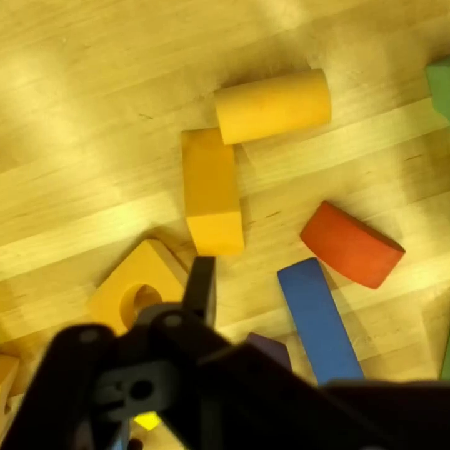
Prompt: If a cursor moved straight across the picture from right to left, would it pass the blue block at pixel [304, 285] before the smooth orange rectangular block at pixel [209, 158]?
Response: yes

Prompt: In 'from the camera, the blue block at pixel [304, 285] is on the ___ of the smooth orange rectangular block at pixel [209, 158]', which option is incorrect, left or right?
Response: left

